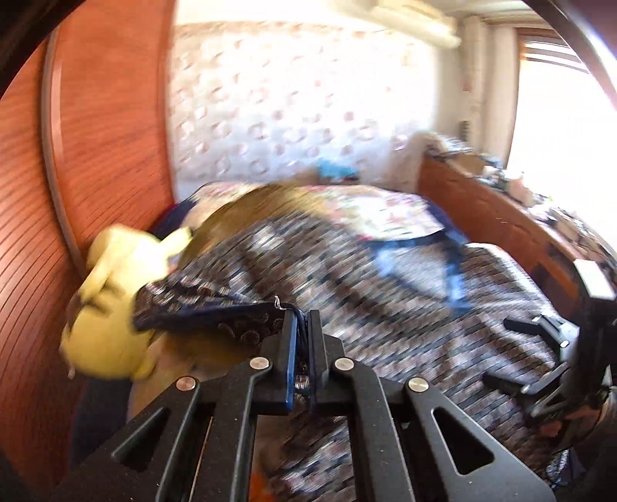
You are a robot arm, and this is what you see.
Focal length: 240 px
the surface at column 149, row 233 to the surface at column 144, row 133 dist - 0.42 m.
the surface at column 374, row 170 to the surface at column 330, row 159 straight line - 0.42 m.
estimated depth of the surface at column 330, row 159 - 1.93 m.
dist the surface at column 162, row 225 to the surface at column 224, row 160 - 1.24 m.
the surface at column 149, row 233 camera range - 0.84 m.
